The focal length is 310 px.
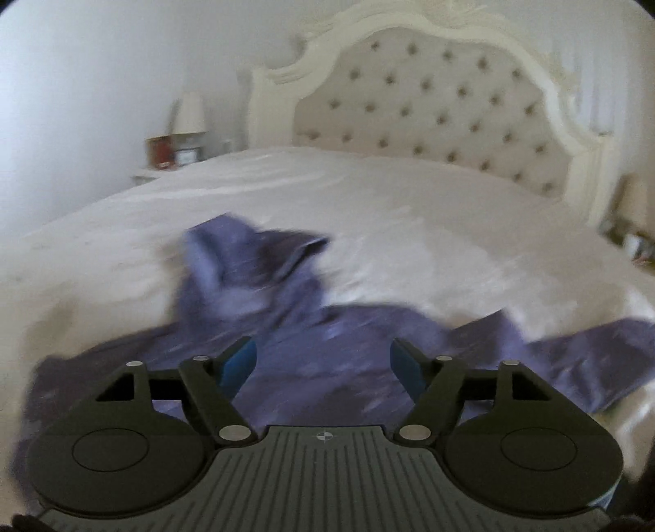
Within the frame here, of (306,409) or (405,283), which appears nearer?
(306,409)

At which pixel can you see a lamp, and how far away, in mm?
[190,112], 1275 mm

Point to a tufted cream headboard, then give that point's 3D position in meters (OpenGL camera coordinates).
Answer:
(442, 107), at (0.462, 0.675, -0.965)

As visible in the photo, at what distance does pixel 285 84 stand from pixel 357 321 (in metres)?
1.278

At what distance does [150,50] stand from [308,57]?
2.659 feet

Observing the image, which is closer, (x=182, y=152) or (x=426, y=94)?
(x=426, y=94)

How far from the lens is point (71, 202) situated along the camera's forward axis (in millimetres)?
977

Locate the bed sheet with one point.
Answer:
(409, 212)

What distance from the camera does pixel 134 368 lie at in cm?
8.4

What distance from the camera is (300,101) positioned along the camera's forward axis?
1.187 meters

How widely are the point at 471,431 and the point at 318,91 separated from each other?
4.524ft

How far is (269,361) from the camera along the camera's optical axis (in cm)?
28.7

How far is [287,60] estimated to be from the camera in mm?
1119

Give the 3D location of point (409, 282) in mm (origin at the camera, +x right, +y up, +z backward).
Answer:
(136, -3, -465)

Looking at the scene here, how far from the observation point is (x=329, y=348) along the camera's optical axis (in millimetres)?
312

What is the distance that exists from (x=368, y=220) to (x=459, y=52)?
879 mm

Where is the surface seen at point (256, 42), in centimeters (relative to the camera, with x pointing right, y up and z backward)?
(-32.8, 117.2, -111.1)

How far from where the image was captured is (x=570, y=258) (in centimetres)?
60.4

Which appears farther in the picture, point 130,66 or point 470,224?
point 130,66

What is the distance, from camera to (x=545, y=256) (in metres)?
0.598
